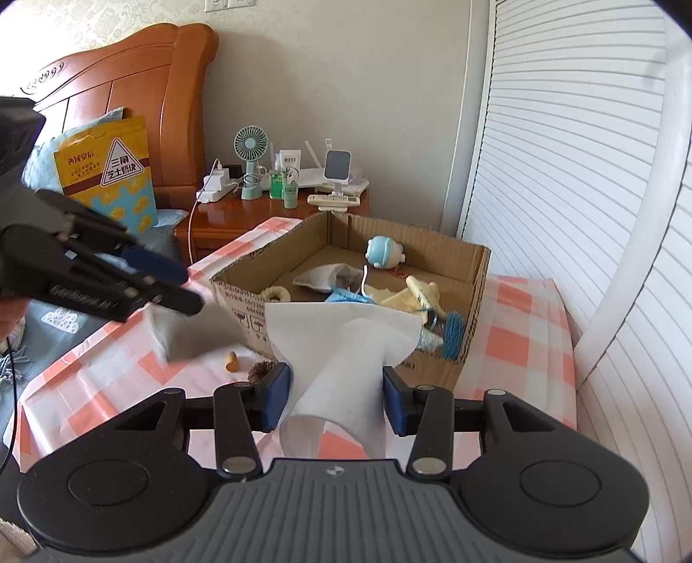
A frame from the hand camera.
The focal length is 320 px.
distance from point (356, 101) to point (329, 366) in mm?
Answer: Approximately 975 millimeters
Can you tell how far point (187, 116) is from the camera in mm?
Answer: Approximately 741 millimeters
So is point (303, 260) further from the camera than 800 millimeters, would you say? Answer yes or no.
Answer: No
